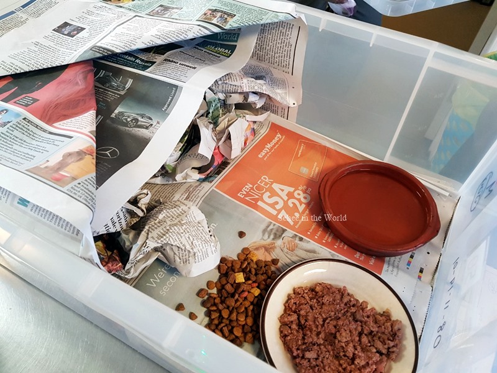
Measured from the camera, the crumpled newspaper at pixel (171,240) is 54.1cm away.
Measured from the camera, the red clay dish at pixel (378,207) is 65.3cm away.
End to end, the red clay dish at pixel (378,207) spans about 15.7cm.
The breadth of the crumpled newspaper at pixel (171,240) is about 10.0cm.
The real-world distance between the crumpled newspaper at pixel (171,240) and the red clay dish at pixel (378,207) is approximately 26.7cm.
